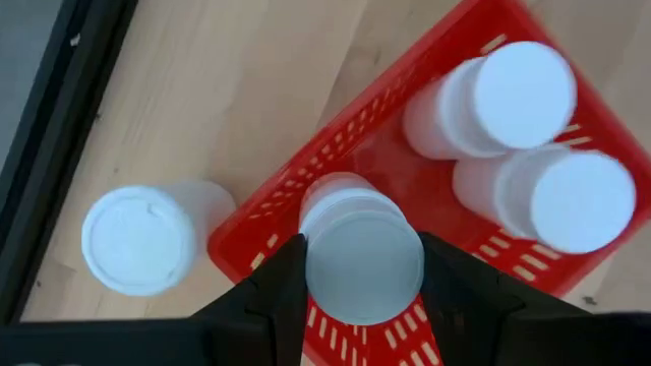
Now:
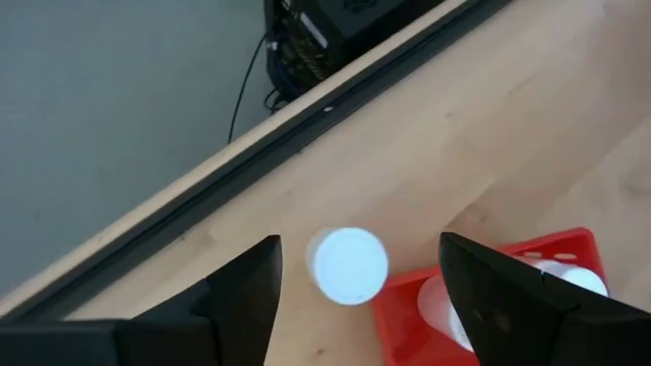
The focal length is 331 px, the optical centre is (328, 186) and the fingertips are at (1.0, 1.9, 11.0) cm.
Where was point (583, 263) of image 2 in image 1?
[517, 38]
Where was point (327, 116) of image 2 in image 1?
[79, 51]
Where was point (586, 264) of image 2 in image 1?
[521, 36]
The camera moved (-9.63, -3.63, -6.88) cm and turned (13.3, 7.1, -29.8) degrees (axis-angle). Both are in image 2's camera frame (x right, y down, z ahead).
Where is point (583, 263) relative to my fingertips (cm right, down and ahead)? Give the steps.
In image 1: (517, 38)
Lens distortion: small
Corrected for the turn = (517, 38) rotated by (-13.3, -7.1, 29.8) degrees = (486, 216)
Shift in x = 486 − 583 = -97 px
Pixels from centre = 486 − 328 = 158 px
Depth = (focal length × move right − pixels from centre × move ahead) / shift = (331 × (-9.63) − 158 × (-6.88)) / (-97) = (-3187.53 − (-1087.04)) / (-97) = -2100.49 / (-97) = 21.7 cm
Right of the camera ≈ 17.0 cm
Down from the camera ≈ 5.1 cm
Offset = (right, down, depth) − fingertips = (17.0, 5.1, 21.7) − (1.0, 1.9, 11.0) = (16.0, 3.2, 10.7) cm
Between the fingers? no
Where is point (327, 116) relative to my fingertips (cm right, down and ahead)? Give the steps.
In image 1: (79, 51)
Lens distortion: small
Corrected for the turn = (79, 51) rotated by (-13.3, -7.1, 29.8) degrees = (125, 13)
Shift in x = 125 − 327 = -202 px
Pixels from centre = 125 − 328 = -203 px
Depth = (focal length × move right − pixels from centre × move ahead) / shift = (331 × (-9.63) − (-203) × (-6.88)) / (-202) = (-3187.53 − 1396.64) / (-202) = -4584.17 / (-202) = 22.7 cm
Right of the camera = (x − centre x) × depth / focal length = (327 − 328) × 22.7 / 331 = -0.1 cm
Down from the camera = (y − centre y) × depth / focal length = (116 − 186) × 22.7 / 331 = -4.8 cm
Offset = (right, down, depth) − fingertips = (-0.1, -4.8, 22.7) − (1.0, 1.9, 11.0) = (-1.1, -6.7, 11.7) cm
Between the fingers? no
